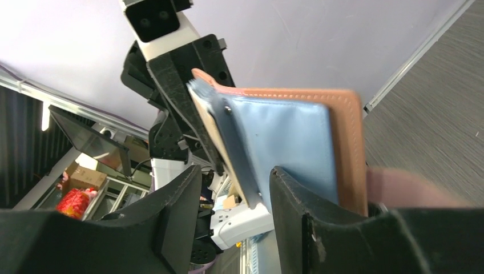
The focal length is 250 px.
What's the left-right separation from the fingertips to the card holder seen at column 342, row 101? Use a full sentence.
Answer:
Relative to the jaws, the side-to-side position of the card holder seen at column 342, row 101 is 4.4cm to the right.
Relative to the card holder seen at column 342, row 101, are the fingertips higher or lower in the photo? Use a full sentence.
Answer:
The fingertips are lower in the photo.
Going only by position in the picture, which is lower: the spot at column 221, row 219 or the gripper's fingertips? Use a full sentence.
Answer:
In the picture, the spot at column 221, row 219 appears lower than the gripper's fingertips.
